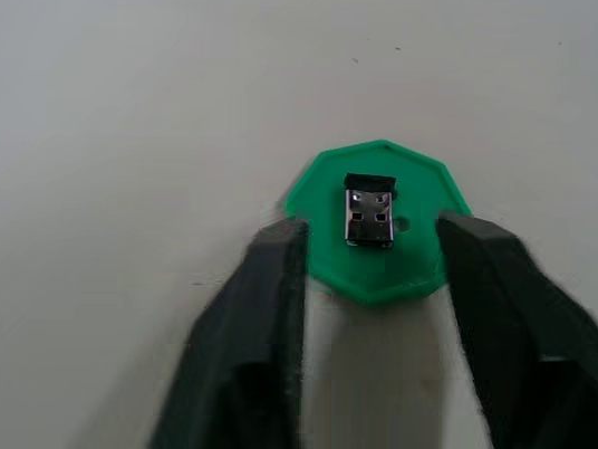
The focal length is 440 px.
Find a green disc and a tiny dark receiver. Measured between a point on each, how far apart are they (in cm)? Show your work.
Green disc: at (374, 277), depth ≈ 10.6 cm
Tiny dark receiver: at (369, 193), depth ≈ 11.7 cm
Gap in the image plane ≈ 2.0 cm
Depth gap = 11.7 - 10.6 = 1.1 cm
Total distance = √(gap in the image plane² + depth gap²) = √(2.0² + 1.1²) = 2.3 cm
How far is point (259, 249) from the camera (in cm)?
7.5
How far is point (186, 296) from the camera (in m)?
0.108
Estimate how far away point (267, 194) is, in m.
0.128
